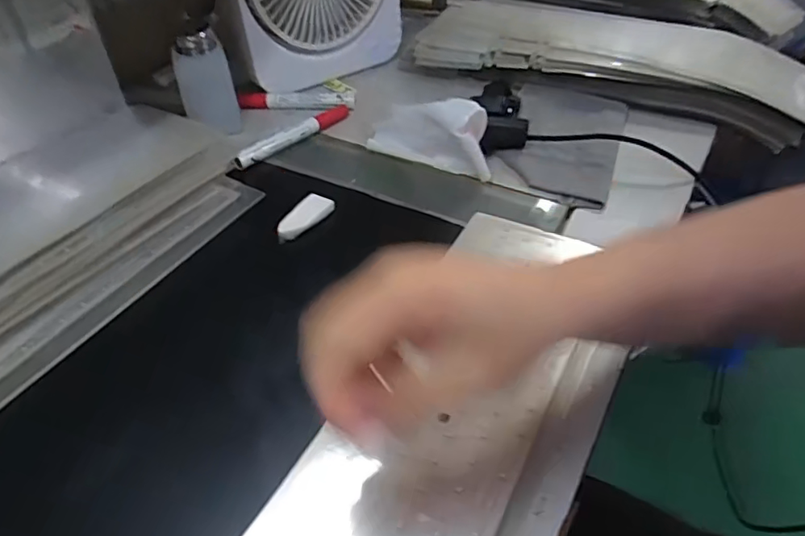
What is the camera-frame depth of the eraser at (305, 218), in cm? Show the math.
Opposite edges: (278, 240), (332, 200)
Real size parallel to the image plane ≈ 5.8 cm
Apparent size = sqrt((332 - 278)^2 + (240 - 200)^2) = 67 px
Focal length ≈ 550 px
Distance from the camera = focal length * real size / apparent size = 550 * 5.8 / 67 = 47.6 cm
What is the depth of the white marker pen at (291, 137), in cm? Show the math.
Opposite edges: (234, 164), (349, 107)
Real size parallel to the image plane ≈ 13.1 cm
Apparent size = sqrt((349 - 234)^2 + (164 - 107)^2) = 128 px
Distance from the camera = focal length * real size / apparent size = 550 * 13.1 / 128 = 56.3 cm
